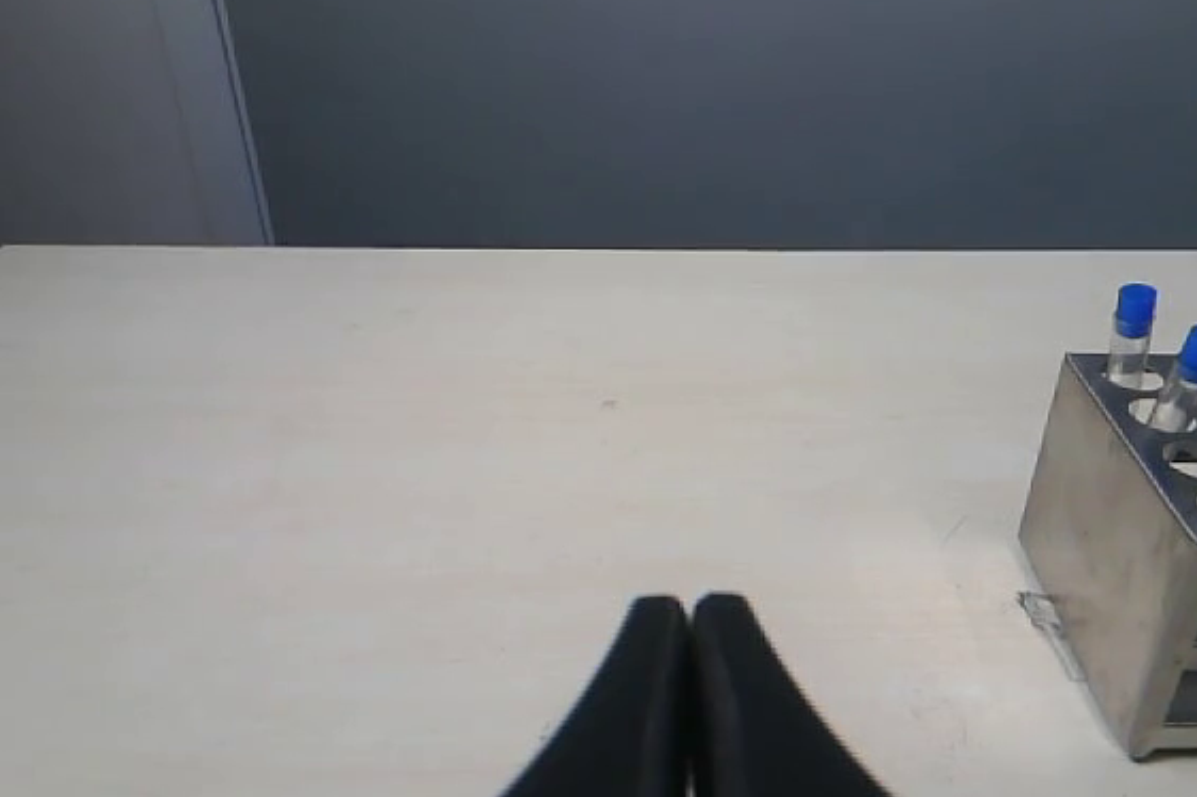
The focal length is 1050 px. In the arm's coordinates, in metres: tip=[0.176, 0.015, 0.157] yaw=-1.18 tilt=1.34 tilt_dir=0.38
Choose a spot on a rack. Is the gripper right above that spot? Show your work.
Rack: at (1191, 550)
Spot straight below the gripper: below the picture
Offset right in the picture ≈ 0.154 m
Offset up in the picture ≈ 0.151 m
Picture right, in the arm's axes = (cos(yaw), sin(yaw)) = (cos(-1.18), sin(-1.18)) = (0.381, -0.925)
Picture up, in the arm's axes = (-sin(yaw), cos(yaw)) = (0.925, 0.381)
Move = offset right × picture right + offset up × picture up = 0.154 × (0.381, -0.925) + 0.151 × (0.925, 0.381) = (0.198, -0.085) m
Goal = tip + move = (0.176, 0.015) + (0.198, -0.085) = (0.374, -0.070) m
Length of the move = √(0.198² + (-0.085)²) = 0.215 m
Lined up (within 0.02 m)? 0.215 ≥ 0.02, so no
